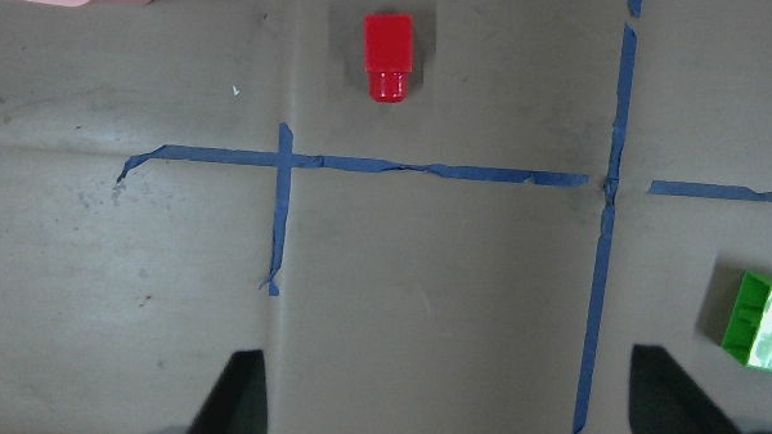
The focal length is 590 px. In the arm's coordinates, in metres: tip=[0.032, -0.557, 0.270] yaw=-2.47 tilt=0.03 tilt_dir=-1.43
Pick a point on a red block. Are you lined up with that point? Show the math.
Red block: at (390, 41)
Where the gripper would land: (412, 199)
Gap right in the picture ≈ -0.015 m
Gap up in the picture ≈ 0.110 m
Picture right, in the arm's axes = (cos(yaw), sin(yaw)) = (cos(-2.47), sin(-2.47)) = (-0.783, -0.622)
Picture up, in the arm's axes = (-sin(yaw), cos(yaw)) = (0.622, -0.783)
Move = gap right × picture right + gap up × picture up = -0.015 × (-0.783, -0.622) + 0.110 × (0.622, -0.783) = (0.080, -0.077) m
Goal = tip + move = (0.032, -0.557) + (0.080, -0.077) = (0.112, -0.634) m
Distance to move = √(0.080² + (-0.077)²) = 0.111 m
Lined up (within 0.02 m)? 0.111 ≥ 0.02, so no
